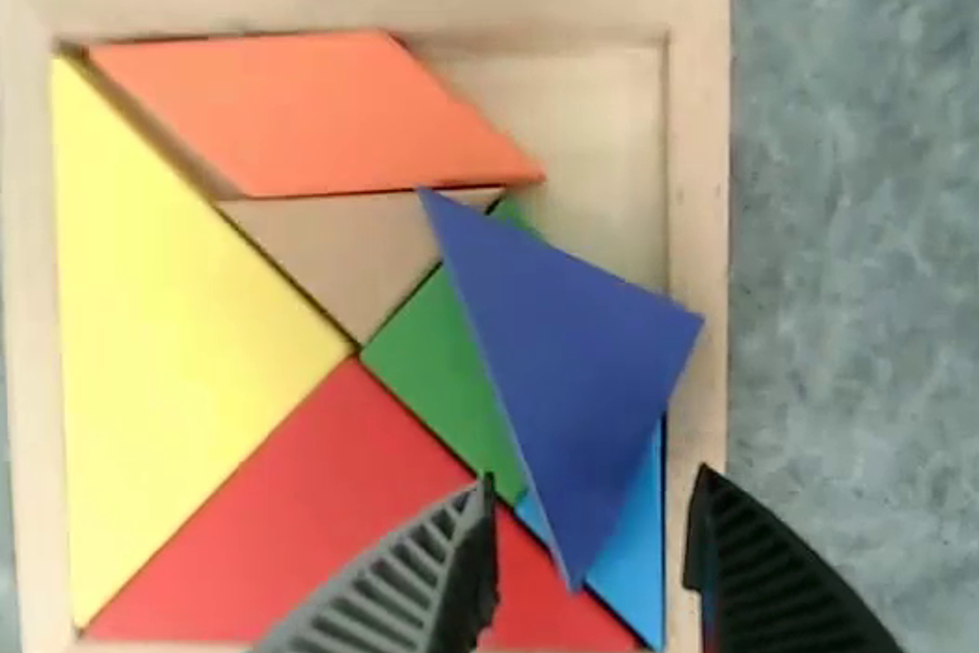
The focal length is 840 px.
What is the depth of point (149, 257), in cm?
13.8
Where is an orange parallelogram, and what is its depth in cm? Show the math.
Pixel: (308, 114)
Edge pixels: (312, 34), (318, 196)
Size in pixels = √((318 − 312)² + (196 − 34)²) = 162 px
Actual size ≈ 2.6 cm
Distance = focal length × actual size ÷ size in pixels = 840 × 2.6 ÷ 162 = 13.5 cm
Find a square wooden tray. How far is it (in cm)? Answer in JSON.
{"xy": [700, 147], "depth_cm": 13.6}
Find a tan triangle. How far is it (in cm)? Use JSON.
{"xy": [334, 252], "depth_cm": 13.7}
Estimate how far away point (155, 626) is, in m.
0.144
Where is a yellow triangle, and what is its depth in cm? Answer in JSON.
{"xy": [170, 333], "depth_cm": 13.9}
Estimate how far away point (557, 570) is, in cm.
13.8
